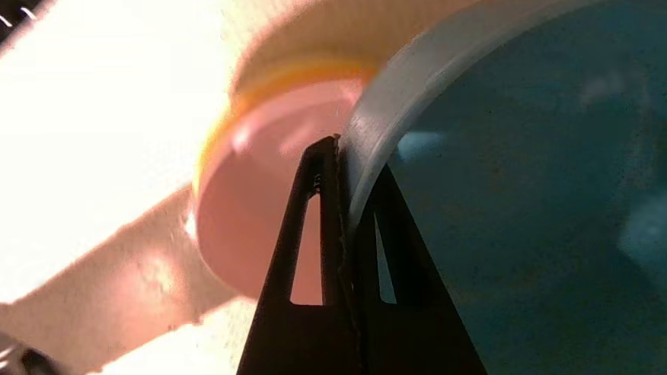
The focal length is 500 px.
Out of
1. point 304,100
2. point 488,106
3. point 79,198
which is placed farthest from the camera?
point 79,198

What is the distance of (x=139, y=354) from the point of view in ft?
1.112

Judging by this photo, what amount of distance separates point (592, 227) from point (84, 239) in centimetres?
25.3

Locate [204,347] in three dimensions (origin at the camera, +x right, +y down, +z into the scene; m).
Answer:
(-0.091, 0.113, 0.344)

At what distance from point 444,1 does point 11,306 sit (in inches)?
12.21

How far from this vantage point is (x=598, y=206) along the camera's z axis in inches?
6.68

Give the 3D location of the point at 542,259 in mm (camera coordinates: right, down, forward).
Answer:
(71, 24, 176)

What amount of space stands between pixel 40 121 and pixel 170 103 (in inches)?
2.57

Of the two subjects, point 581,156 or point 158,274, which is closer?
point 581,156

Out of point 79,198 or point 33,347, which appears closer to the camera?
point 79,198

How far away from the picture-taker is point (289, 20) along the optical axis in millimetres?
221

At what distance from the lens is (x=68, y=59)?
21.6 cm

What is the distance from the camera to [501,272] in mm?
178

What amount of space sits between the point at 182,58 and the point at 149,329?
7.66 inches

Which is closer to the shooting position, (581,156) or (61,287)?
(581,156)

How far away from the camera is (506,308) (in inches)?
6.88

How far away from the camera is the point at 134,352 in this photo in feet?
1.107

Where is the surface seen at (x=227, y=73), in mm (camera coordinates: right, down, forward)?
(-51, -54, 231)

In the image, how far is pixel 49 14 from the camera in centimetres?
20.3

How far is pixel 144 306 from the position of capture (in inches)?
12.36

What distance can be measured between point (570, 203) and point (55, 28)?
21.8 centimetres

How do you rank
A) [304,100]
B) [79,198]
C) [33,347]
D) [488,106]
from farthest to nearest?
[33,347], [79,198], [304,100], [488,106]

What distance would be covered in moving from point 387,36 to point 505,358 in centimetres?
14.6
